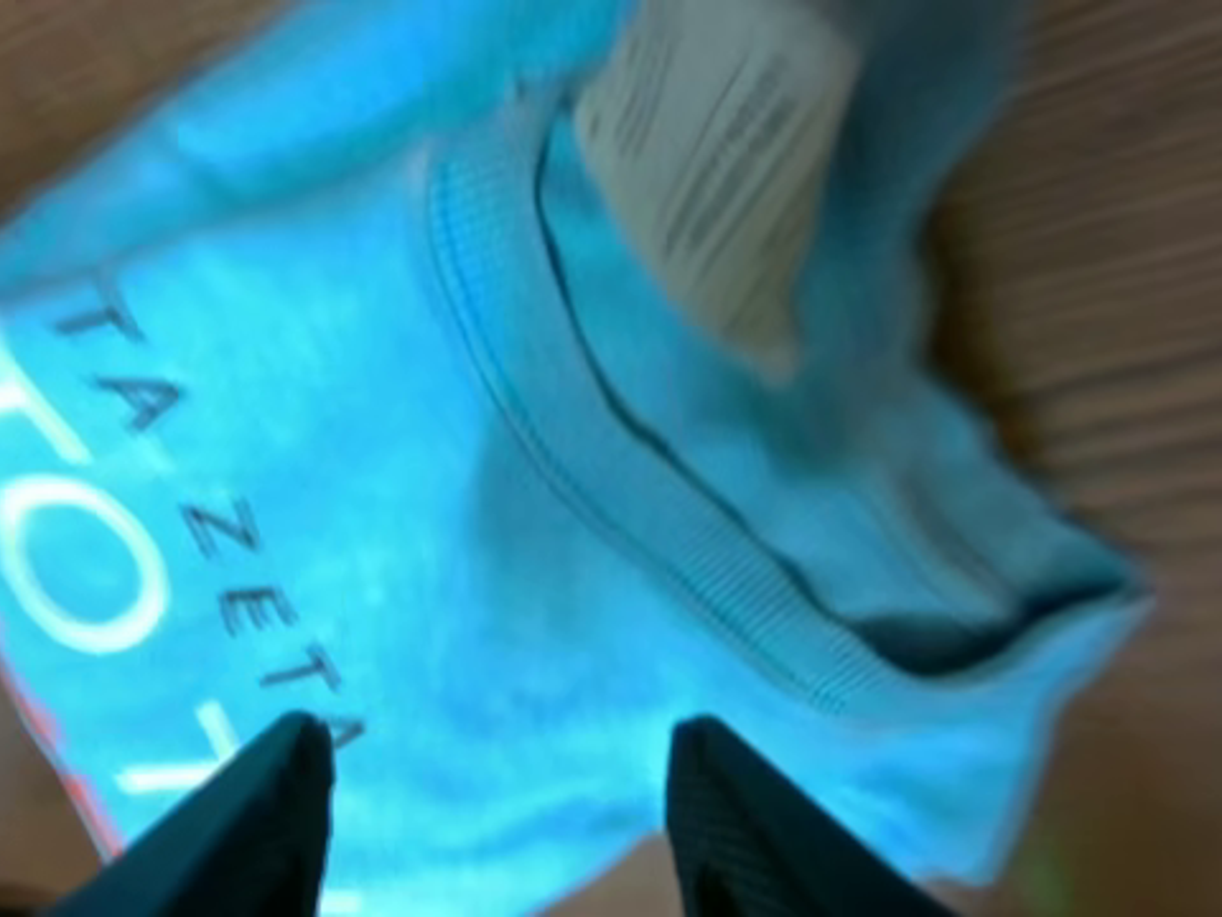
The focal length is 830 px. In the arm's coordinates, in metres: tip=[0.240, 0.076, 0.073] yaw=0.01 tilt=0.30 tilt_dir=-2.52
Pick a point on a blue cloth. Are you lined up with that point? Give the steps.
Blue cloth: at (309, 444)
Going straight down, the gripper lands at: (576, 488)
Error right in the picture ≈ -0.046 m
Error up in the picture ≈ 0.004 m
Picture right, in the arm's axes = (cos(yaw), sin(yaw)) = (cos(0.01), sin(0.01)) = (1.000, 0.010)
Picture up, in the arm's axes = (-sin(yaw), cos(yaw)) = (-0.010, 1.000)
Move = error right × picture right + error up × picture up = -0.046 × (1.000, 0.010) + 0.004 × (-0.010, 1.000) = (-0.046, 0.004) m
Target = tip + move = (0.240, 0.076) + (-0.046, 0.004) = (0.194, 0.080) m
Distance to move = √((-0.046)² + 0.004²) = 0.046 m
Lined up (within 0.02 m)? 0.046 ≥ 0.02, so no
